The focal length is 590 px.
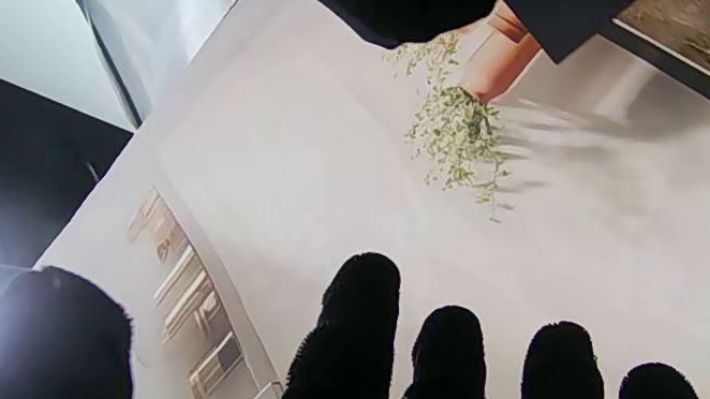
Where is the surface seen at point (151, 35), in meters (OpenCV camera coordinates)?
(-0.725, -0.586, 2.186)

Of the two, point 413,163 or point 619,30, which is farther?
point 413,163

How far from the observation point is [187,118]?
49.94 inches

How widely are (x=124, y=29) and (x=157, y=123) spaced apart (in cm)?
118.4

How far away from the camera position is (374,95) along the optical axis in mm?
896

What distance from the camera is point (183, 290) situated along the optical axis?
1.10 m

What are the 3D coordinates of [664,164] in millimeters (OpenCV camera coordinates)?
(321, -36, 587)

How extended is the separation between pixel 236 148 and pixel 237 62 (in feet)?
0.64

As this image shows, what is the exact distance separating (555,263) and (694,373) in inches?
6.98

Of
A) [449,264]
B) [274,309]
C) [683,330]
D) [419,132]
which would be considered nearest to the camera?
[683,330]

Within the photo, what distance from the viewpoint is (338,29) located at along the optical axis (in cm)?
101.3

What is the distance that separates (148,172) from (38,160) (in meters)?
2.06

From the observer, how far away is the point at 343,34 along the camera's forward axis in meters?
1.00

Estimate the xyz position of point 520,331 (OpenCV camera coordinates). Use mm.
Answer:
(187, 148, 640)

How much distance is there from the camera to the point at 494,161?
722 millimetres

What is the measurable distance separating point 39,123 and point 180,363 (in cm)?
254.1

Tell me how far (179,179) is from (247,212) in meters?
0.26

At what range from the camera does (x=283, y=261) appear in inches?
36.69

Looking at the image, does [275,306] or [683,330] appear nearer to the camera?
[683,330]

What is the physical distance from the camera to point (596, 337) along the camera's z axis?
1.913 feet

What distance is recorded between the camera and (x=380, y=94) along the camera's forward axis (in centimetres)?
89.0

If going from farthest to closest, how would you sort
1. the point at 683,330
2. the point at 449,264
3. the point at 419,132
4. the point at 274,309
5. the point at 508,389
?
1. the point at 274,309
2. the point at 419,132
3. the point at 449,264
4. the point at 508,389
5. the point at 683,330

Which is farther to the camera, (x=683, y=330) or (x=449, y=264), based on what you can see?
(x=449, y=264)
